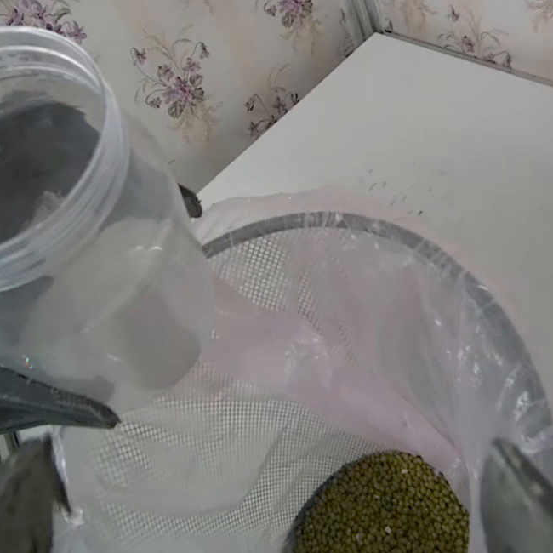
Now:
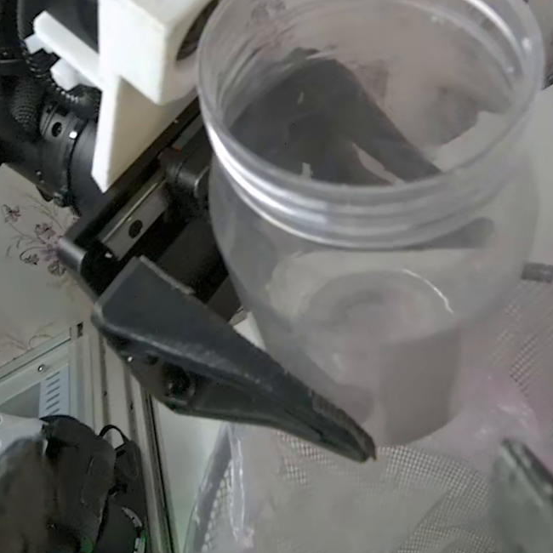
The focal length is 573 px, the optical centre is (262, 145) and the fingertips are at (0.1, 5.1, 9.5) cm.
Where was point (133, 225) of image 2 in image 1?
out of view
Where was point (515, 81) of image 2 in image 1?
[107, 111]
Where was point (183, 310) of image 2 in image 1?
out of view
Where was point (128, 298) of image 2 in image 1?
out of view
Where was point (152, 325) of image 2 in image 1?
out of view
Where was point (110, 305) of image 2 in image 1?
out of view
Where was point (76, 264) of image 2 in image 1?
out of view
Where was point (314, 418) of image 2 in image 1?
[61, 409]
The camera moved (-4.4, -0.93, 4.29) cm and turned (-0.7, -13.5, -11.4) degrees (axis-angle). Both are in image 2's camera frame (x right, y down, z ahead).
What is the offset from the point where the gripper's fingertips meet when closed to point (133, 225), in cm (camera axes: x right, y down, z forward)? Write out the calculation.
In image 1: out of view, so can't triangulate
Depth by eye ~ 18.5 cm
Right of the camera ~ -4.2 cm
Down from the camera ~ 2.4 cm
From the fingertips = (right, down, depth) - fingertips = (-4.2, 2.4, 18.5) - (0.1, 5.1, 9.5) = (-4.3, -2.7, 9.0) cm
Between the fingers? no
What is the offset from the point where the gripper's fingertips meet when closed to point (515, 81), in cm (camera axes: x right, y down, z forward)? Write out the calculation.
In image 1: (107, 111)
Lens distortion: small
Without the rotation = (107, 111) rotated by (0.7, 13.5, 11.4) degrees = (255, 89)
Parallax in x = 255 - 515 = -260 px
Pixels from centre = 255 - 262 = -7 px
Depth = (focal length * move right - pixels from centre * move ahead) / parallax = (573 * (-4.4) - (-7) * 4.29) / (-260) = (-2521.2 - (-30.03)) / (-260) = -2491.17 / (-260) = 9.6 cm
Right of the camera = (x - centre x) * depth / focal length = (515 - 262) * 9.6 / 573 = 4.2 cm
Down from the camera = (y - centre y) * depth / focal length = (81 - 145) * 9.6 / 573 = -1.1 cm
From the fingertips = (right, down, depth) - fingertips = (4.2, -1.1, 9.6) - (0.1, 5.1, 9.5) = (4.1, -6.2, 0.1) cm
Between the fingers? no
